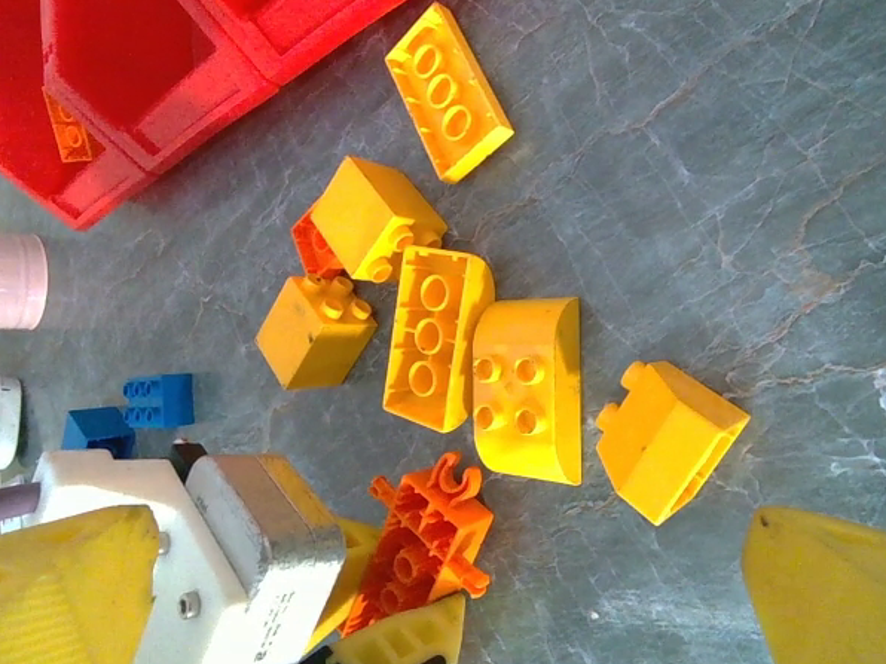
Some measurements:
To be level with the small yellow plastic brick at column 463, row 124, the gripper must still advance six inches.
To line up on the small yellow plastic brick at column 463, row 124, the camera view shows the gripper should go up.
